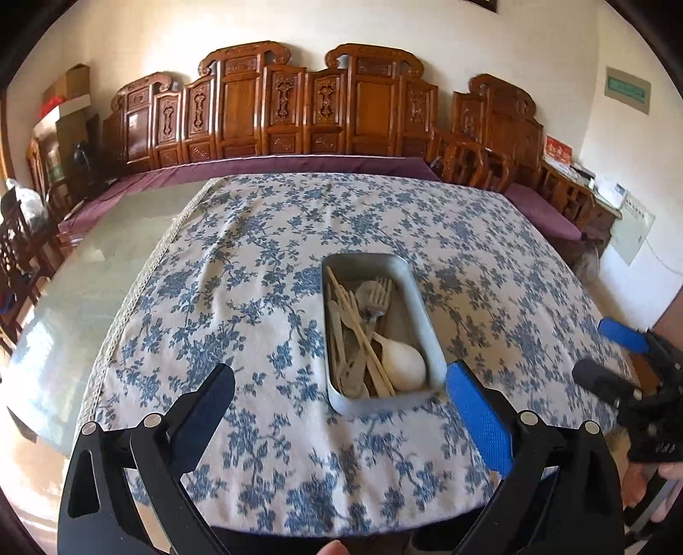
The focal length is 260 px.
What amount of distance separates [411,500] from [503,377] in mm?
204

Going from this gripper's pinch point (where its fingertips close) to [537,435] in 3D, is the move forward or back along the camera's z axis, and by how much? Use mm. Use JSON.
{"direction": "back", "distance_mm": 74}

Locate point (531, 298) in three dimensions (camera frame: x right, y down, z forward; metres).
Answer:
(0.368, 0.015, 0.410)

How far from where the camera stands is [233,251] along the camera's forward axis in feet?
1.46

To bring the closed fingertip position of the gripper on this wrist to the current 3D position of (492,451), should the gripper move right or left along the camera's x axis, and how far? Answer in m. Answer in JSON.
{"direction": "right", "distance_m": 0.052}

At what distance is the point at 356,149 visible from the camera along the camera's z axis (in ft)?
4.09

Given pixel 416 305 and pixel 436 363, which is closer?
pixel 436 363

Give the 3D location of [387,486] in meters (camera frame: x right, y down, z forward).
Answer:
(0.046, 0.195, 0.206)

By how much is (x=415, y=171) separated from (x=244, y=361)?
3.719 ft

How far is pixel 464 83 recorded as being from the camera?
103.2cm

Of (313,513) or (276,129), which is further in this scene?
(276,129)

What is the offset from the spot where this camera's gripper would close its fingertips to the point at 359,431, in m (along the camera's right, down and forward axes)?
(0.020, 0.115, 0.119)

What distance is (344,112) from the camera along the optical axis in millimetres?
1132

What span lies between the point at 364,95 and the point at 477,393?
4.764ft

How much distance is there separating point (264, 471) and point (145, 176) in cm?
159.4

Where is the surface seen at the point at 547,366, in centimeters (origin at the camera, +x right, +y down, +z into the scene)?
(32.2, 11.9, 30.5)

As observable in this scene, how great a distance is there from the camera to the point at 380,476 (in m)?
0.21

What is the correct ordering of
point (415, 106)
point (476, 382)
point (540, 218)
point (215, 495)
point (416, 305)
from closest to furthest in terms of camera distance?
point (476, 382), point (215, 495), point (416, 305), point (540, 218), point (415, 106)

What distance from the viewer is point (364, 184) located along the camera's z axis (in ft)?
2.25

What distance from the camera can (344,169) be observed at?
1.06 metres

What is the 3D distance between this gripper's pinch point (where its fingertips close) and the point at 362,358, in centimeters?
17.8

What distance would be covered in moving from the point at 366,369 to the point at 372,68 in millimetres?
1438

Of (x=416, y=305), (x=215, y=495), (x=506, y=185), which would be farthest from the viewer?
(x=506, y=185)

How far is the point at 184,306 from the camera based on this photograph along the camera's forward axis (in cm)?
34.5

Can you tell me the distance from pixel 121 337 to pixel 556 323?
0.74 meters

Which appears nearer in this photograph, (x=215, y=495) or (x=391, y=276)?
(x=215, y=495)

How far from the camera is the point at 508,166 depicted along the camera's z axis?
2.573ft
